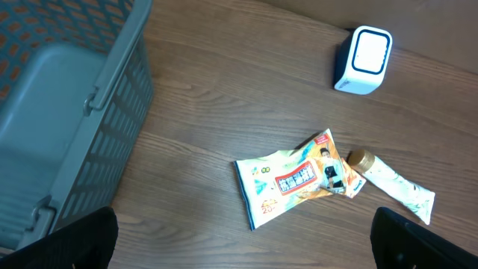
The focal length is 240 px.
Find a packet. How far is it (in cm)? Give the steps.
Position in the image: (291, 176)
Opposite edges: (243, 195), (341, 162)
Span in pixels = sqrt((341 - 243)^2 + (195 - 162)^2) = 103 px
Physical span: about 20.2 cm
Depth = focal length * physical span / span in pixels = 240 * 20.2 / 103 = 47.1 cm
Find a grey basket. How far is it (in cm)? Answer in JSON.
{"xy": [77, 84], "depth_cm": 47.3}
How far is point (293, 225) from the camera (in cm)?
49.7
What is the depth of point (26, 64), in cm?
44.7
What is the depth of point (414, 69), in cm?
60.6
